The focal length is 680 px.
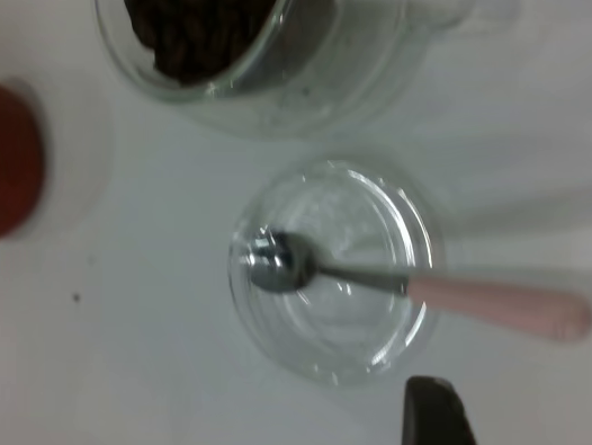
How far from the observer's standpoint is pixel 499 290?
20.1cm

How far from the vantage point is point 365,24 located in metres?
0.271

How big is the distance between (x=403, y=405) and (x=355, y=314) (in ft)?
0.127

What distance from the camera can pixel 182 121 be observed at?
326 mm

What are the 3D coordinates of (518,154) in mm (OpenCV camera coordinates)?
(76, -23, 239)

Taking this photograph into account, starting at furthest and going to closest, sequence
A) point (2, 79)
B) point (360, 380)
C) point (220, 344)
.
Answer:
point (2, 79)
point (220, 344)
point (360, 380)

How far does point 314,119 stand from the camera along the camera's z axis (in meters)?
0.285

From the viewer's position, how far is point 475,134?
0.248 metres

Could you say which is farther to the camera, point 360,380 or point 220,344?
point 220,344

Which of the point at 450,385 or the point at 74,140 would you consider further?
the point at 74,140

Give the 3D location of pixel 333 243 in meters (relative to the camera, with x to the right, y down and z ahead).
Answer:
(0.015, 0.009, 0.279)

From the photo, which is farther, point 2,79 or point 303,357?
point 2,79

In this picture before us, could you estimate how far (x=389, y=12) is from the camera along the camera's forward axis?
267 mm

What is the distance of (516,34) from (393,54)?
4.6 centimetres

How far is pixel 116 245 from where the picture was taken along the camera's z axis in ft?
1.153

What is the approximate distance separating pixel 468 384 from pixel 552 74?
11.1cm

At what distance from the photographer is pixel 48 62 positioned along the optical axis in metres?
0.381

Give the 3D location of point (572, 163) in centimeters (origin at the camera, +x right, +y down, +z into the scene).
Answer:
(9.0, -1.9, 23.0)

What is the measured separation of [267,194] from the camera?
0.977ft

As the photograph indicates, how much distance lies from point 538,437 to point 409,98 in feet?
0.422

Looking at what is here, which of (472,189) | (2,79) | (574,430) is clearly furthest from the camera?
(2,79)

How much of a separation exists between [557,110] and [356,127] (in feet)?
0.247

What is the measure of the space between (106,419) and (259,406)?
104 millimetres
